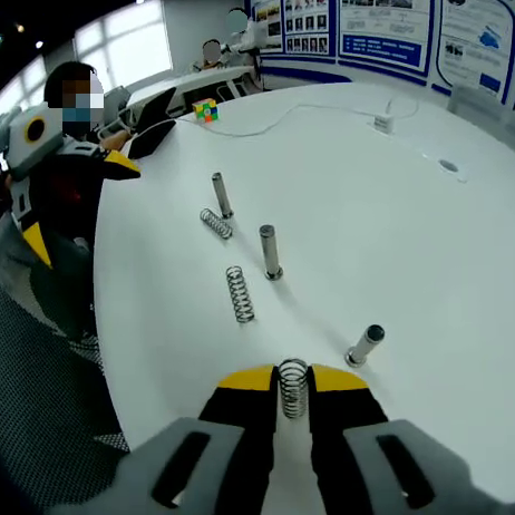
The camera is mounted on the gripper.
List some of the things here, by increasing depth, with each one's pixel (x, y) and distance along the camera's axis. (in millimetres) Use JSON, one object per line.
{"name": "metal pin", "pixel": [356, 356], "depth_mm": 150}
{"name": "metal pin", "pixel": [274, 271], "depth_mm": 207}
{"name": "metal pin", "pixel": [226, 211], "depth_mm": 262}
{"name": "black laptop", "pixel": [153, 126], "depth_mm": 332}
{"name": "white power adapter", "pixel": [384, 123], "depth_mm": 411}
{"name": "colorful puzzle cube", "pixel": [205, 109], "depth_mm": 493}
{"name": "gray chair", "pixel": [223, 91], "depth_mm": 1812}

